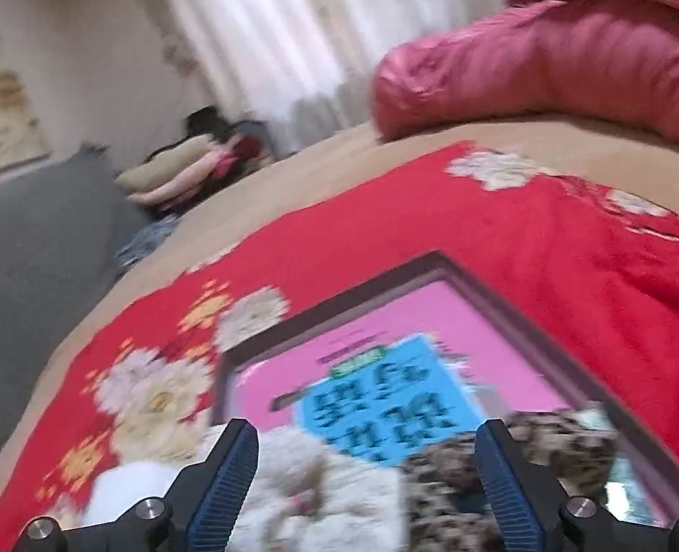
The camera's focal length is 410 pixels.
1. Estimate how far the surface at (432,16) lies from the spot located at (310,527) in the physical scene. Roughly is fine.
3206 millimetres
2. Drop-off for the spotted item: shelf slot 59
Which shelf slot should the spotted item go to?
The spotted item should go to shelf slot 59.
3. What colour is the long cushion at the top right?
The long cushion is a deep pink.
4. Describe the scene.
A framed tray with a bright printed surface rests on a floral cloth spread over a bed-like surface, with fluffy and spotted soft items in front of it. Behind are a shiny bolster, a pile of fabric items and pale curtains. Two dark gripper fingers reach in from the bottom edge.
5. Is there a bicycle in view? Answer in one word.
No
